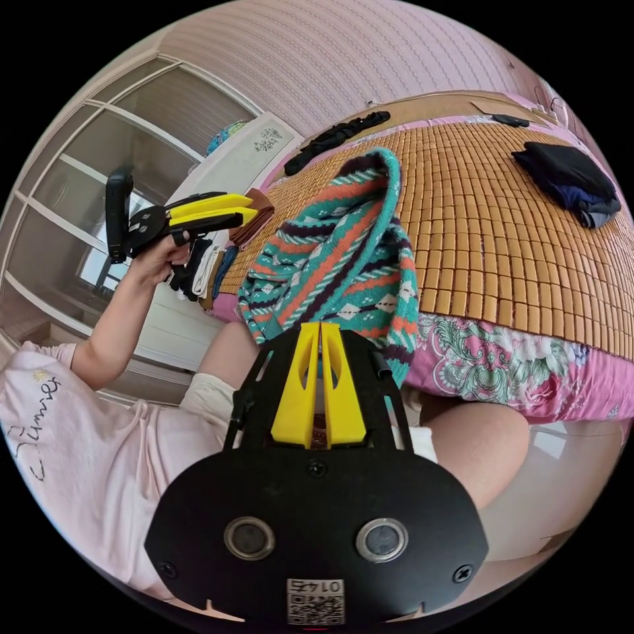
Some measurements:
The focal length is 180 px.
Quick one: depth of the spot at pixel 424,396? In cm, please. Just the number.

32.4

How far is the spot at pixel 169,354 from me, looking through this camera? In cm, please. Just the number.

127.9

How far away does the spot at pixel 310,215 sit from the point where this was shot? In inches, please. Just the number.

15.7

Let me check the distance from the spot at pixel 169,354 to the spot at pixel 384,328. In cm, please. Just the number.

172.1

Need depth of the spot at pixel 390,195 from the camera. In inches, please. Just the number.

10.4

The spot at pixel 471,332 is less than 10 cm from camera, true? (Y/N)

N

